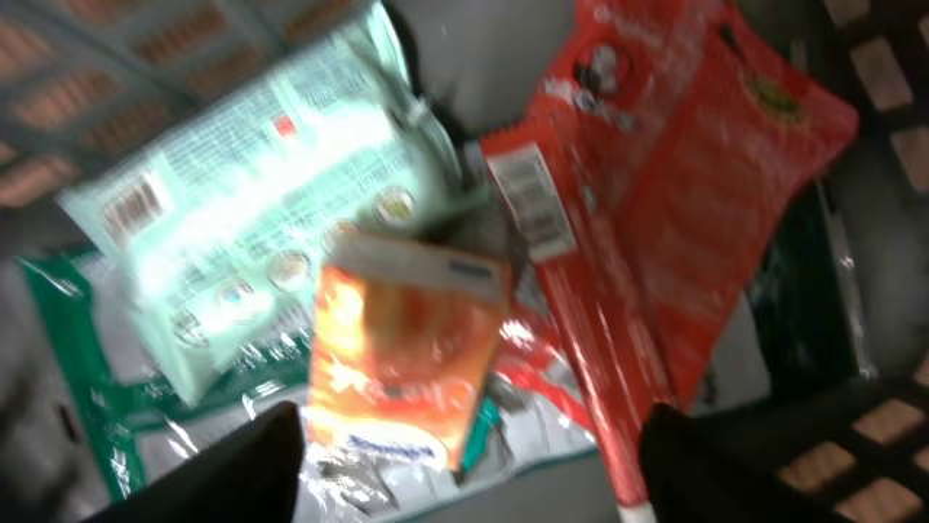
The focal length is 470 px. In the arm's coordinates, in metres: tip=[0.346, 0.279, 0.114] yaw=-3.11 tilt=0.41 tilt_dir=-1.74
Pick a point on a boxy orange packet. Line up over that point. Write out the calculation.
Boxy orange packet: at (414, 297)
Going straight down, the gripper lands at: (453, 377)
Gap right in the image ≈ -0.011 m
Gap up in the image ≈ 0.022 m
Image right, in the arm's axes = (cos(yaw), sin(yaw)) = (cos(-3.11), sin(-3.11)) = (-1.000, -0.032)
Image up, in the arm's axes = (-sin(yaw), cos(yaw)) = (0.032, -1.000)
Move = gap right · image right + gap up · image up = -0.011 · (-1.000, -0.032) + 0.022 · (0.032, -1.000) = (0.012, -0.022) m
Goal = tip + move = (0.346, 0.279) + (0.012, -0.022) = (0.358, 0.257) m
Distance to move = √(0.012² + (-0.022)²) = 0.025 m
Lined up before the move (within 0.02 m)? 0.025 ≥ 0.02, so no
